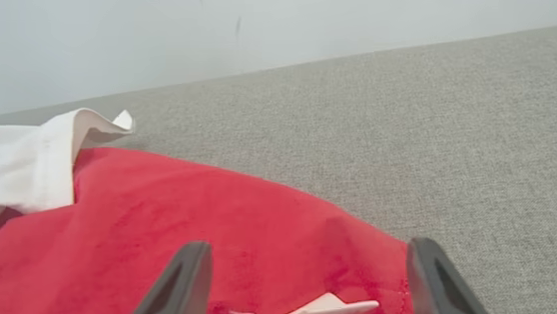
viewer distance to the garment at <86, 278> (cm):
18.7
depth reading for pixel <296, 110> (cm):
33.3
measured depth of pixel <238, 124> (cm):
33.0
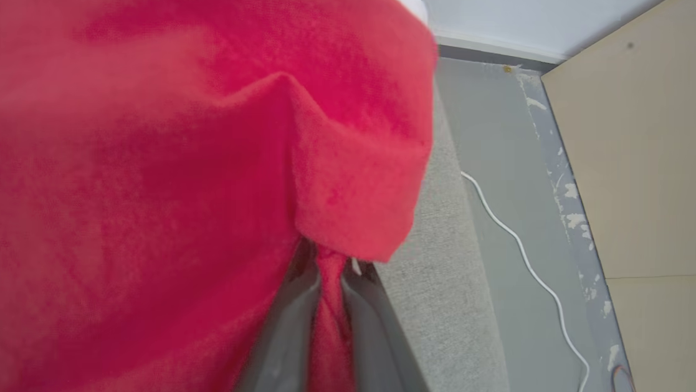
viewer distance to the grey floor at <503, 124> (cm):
78.1
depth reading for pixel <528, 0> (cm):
62.4
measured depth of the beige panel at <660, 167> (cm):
66.8
